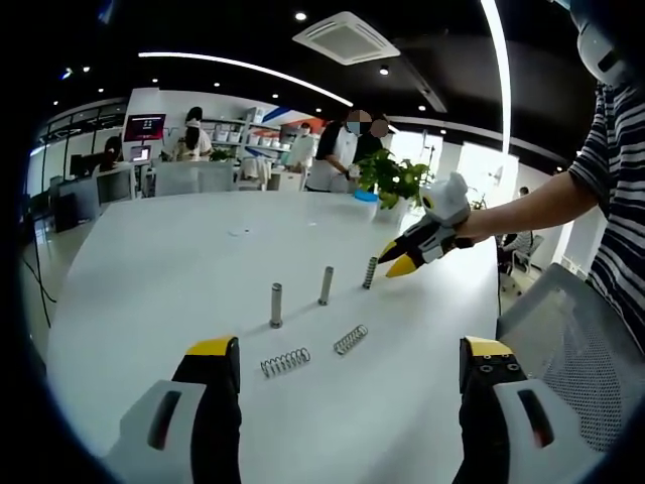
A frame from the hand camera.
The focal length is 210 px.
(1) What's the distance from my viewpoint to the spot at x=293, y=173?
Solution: About 3.162 meters from the camera.
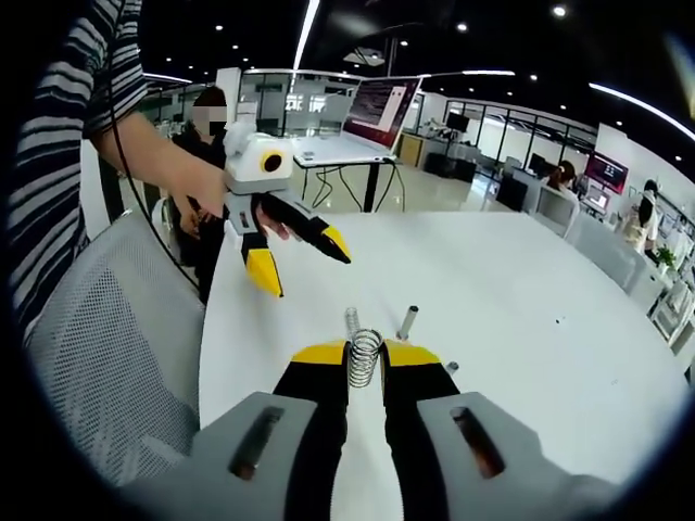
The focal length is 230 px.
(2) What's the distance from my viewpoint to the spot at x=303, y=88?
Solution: About 4.371 meters from the camera.
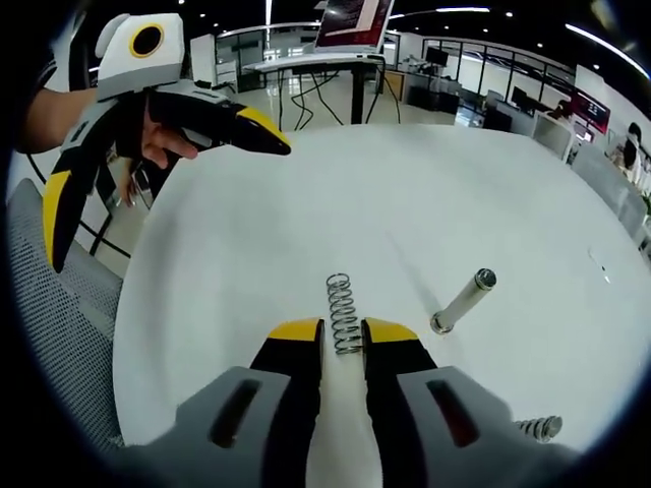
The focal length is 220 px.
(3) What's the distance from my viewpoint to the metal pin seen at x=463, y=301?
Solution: About 0.096 meters from the camera.
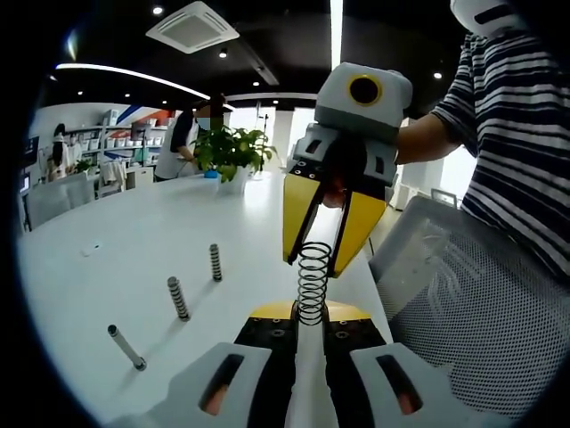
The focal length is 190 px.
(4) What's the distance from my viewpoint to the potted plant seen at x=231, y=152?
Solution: About 0.706 meters from the camera.
